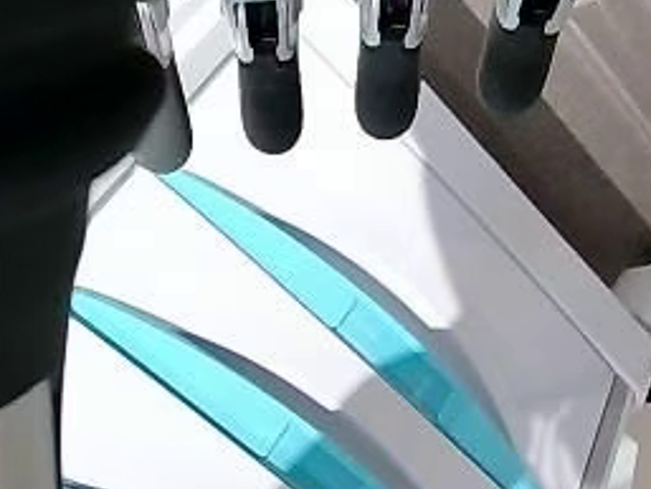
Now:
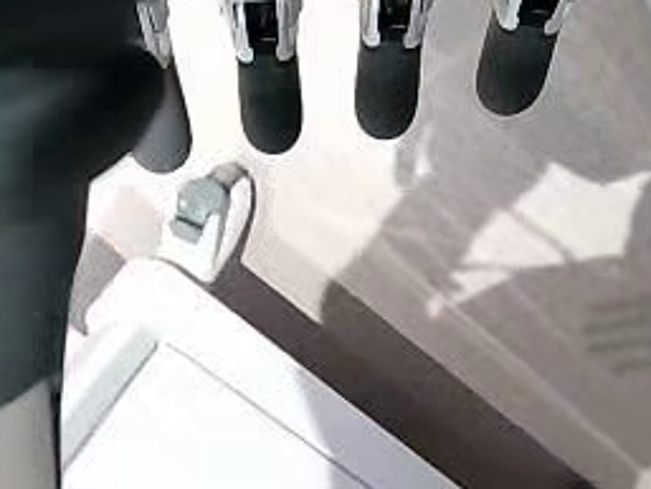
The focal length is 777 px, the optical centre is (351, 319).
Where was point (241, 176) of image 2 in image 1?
out of view
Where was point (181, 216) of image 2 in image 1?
out of view
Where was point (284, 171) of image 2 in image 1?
out of view
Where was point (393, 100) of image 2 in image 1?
on the gripper
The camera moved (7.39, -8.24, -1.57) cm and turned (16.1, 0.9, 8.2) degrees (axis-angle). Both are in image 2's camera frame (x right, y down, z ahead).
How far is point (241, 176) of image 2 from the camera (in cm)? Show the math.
Match in image 1: out of view, so can't triangulate
Depth ≈ 81.1 cm
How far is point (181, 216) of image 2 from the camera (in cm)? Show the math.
Match in image 1: out of view, so can't triangulate
Depth ≈ 73.6 cm
